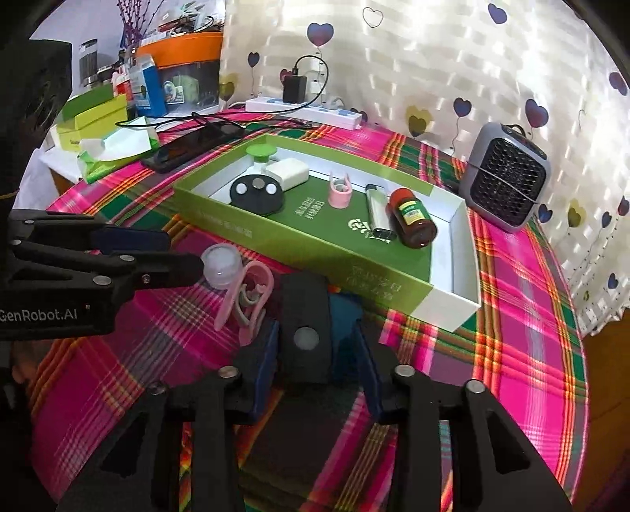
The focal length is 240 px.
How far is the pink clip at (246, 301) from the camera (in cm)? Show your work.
Actual size ~ 2.4 cm
Edges: (226, 293), (265, 310)
Size in the image = sqrt((265 - 226)**2 + (310 - 293)**2) = 43 px
Distance from the camera = focal length * actual size / size in the image = 240 * 2.4 / 43 = 13.4 cm
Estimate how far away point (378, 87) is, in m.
0.412
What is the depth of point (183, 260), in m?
0.112
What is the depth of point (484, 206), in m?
0.254
